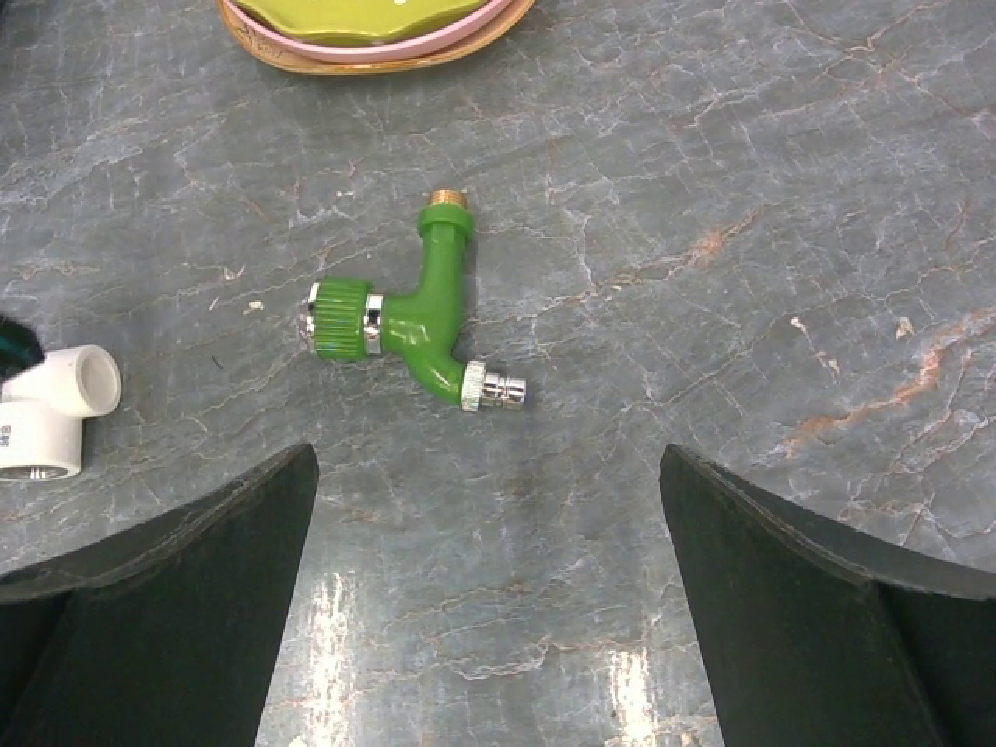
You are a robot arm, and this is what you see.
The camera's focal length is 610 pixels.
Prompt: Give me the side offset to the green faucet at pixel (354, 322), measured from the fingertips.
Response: 5.9 centimetres left

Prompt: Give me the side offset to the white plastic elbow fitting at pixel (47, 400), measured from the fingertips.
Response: 19.8 centimetres left

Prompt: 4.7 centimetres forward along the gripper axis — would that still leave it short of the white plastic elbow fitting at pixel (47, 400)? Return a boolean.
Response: true

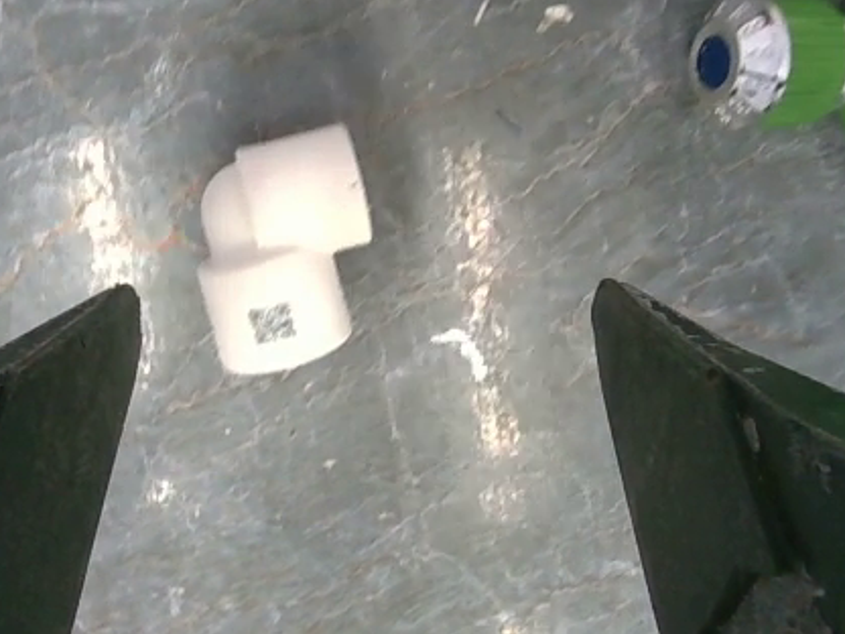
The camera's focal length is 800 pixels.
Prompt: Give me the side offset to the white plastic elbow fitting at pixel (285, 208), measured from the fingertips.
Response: 2.1 centimetres left

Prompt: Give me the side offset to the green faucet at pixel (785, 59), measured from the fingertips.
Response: 10.8 centimetres right

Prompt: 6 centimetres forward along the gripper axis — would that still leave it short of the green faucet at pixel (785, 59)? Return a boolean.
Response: true

